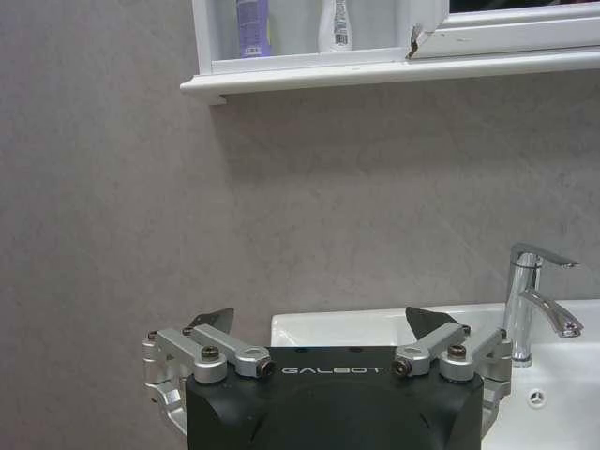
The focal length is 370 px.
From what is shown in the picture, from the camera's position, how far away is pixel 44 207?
64.3cm

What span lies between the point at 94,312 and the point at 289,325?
365mm

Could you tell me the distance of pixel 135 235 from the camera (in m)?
0.647

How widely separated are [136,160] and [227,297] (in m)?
0.282

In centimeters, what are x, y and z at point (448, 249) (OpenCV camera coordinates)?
(25.3, 3.5, 63.4)

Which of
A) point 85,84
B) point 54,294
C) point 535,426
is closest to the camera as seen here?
point 535,426

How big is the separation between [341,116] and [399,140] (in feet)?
0.333

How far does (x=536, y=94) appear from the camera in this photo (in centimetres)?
57.8

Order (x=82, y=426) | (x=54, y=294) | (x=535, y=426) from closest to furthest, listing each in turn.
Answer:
(x=535, y=426) < (x=54, y=294) < (x=82, y=426)

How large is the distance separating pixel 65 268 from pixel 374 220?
55.9 centimetres

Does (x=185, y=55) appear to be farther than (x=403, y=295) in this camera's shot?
No

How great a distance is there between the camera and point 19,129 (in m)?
0.617

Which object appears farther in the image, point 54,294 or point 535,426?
point 54,294

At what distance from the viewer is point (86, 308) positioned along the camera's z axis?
67.9 centimetres

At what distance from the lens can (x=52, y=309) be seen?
68.2 cm

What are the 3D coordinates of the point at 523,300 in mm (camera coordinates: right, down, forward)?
(335, 107, 554)

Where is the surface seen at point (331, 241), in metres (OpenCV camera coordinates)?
(0.052, 0.020, 0.636)

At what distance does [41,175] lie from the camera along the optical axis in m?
0.631

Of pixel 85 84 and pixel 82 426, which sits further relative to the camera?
pixel 82 426

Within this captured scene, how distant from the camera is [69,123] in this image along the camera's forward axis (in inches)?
24.08

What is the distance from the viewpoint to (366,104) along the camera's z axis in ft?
1.933

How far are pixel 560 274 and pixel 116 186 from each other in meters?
0.780

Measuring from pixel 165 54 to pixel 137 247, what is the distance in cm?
32.4
